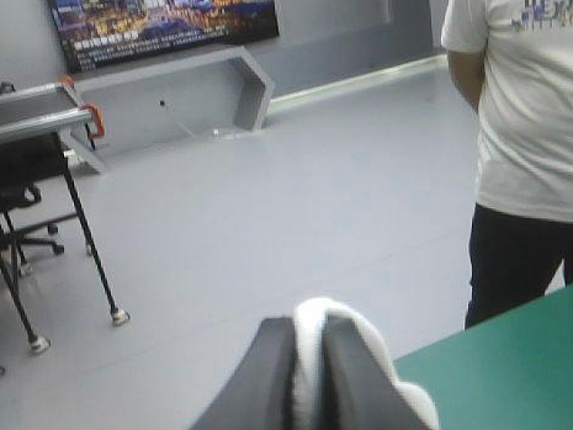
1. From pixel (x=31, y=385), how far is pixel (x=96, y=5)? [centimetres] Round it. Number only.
309
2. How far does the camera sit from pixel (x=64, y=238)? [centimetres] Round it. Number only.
405
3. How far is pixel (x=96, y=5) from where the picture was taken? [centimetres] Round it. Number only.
468
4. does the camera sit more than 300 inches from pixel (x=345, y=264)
no
